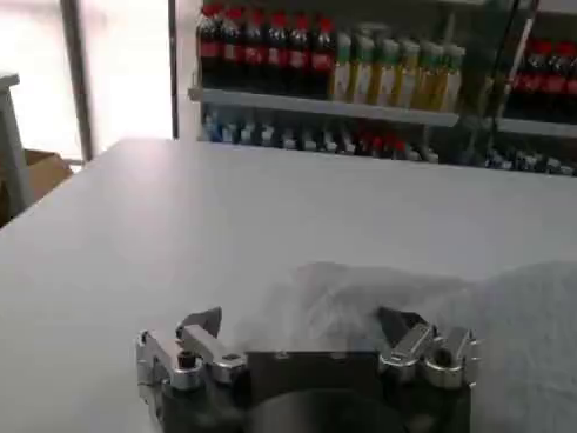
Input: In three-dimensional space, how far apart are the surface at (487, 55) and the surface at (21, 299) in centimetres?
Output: 131.7
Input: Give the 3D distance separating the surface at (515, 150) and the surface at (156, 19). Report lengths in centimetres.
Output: 158.5
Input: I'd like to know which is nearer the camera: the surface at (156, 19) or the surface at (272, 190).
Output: surface at (272, 190)
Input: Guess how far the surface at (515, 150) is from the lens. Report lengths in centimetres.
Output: 146.9
